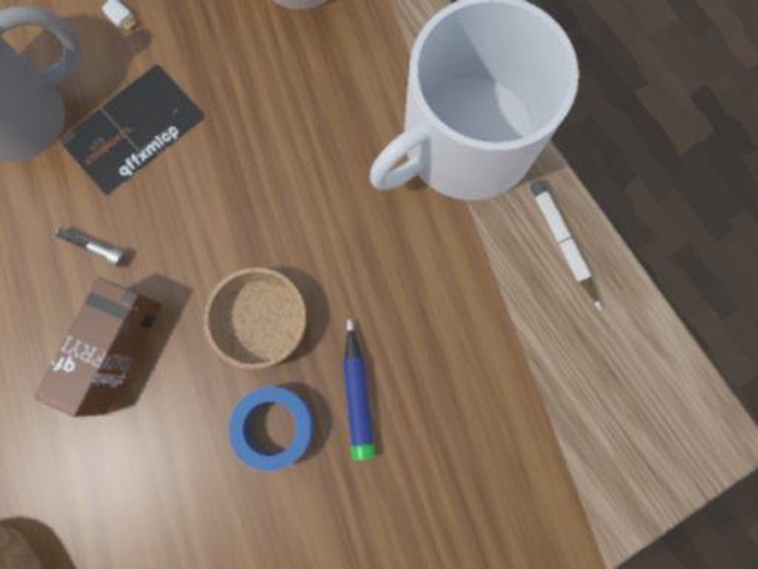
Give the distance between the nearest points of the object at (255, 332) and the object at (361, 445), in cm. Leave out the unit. 3
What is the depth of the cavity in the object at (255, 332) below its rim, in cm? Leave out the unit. 2
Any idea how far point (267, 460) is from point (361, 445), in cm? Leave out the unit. 6
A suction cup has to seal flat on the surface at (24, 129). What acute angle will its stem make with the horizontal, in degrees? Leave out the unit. 0
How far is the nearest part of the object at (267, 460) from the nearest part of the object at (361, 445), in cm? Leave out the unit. 2
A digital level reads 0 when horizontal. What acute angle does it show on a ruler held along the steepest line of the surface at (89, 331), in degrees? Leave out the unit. 0
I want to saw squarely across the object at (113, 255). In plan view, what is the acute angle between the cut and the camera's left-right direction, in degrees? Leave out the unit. 66
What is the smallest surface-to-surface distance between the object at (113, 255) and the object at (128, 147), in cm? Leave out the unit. 3
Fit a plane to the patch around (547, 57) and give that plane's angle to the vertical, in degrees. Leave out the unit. 0
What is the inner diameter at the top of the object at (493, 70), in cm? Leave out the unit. 8
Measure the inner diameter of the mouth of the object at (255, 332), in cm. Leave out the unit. 6
